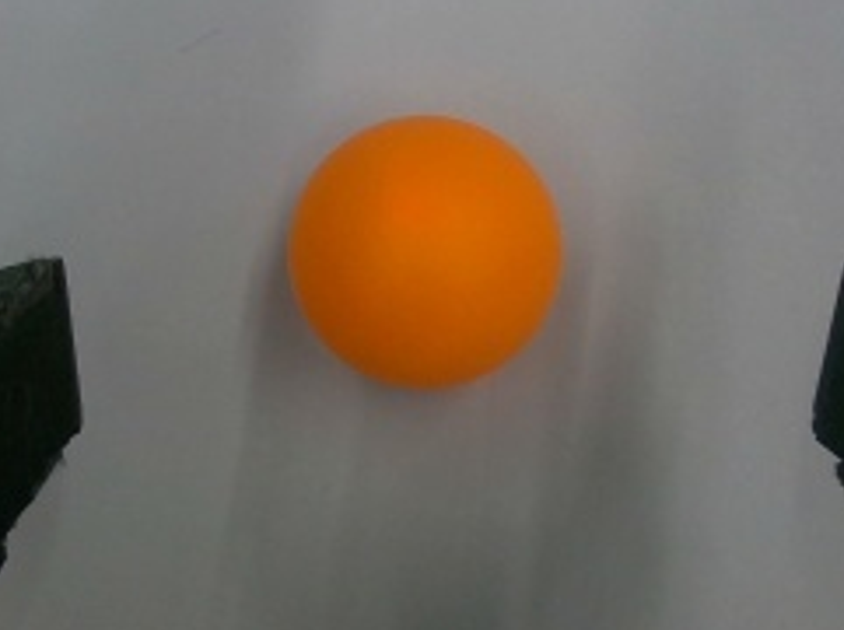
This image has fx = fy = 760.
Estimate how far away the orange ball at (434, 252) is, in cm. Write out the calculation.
True size: about 3.9 cm
Edge pixels: (288, 252), (562, 252)
Apparent size = 562 - 288 = 274 px
Distance from the camera = focal length * true size / apparent size = 760 * 3.9 / 274 = 10.8 cm
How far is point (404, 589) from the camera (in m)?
0.132
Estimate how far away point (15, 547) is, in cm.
14.2
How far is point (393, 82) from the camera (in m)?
0.146
